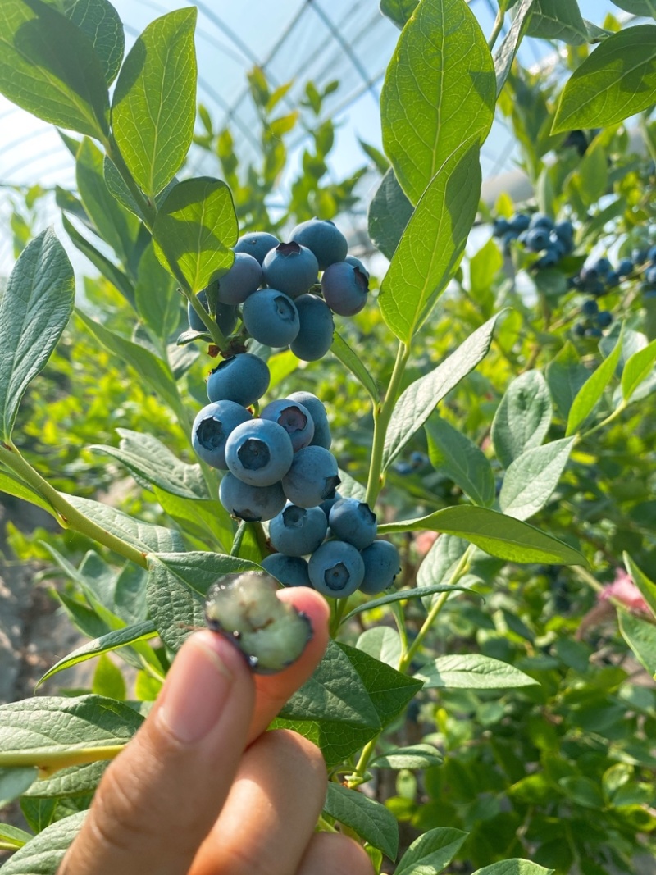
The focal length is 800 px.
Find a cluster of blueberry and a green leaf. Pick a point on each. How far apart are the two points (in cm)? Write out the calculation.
Cluster of blueberry: pixel (289, 289), depth ≈ 20.5 cm
Green leaf: pixel (494, 535), depth ≈ 19.8 cm
Offset in the image plane ≈ 8.0 cm
Depth offset = 20.5 - 19.8 = 0.7 cm
Straight-line distance = √(offset in the image plane² + depth offset²) = √(8.0² + 0.7²) = 8.0 cm
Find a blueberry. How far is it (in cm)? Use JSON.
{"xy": [216, 430], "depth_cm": 19.6}
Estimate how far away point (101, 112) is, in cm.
19.1
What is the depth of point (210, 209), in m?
0.192
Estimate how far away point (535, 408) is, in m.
0.291
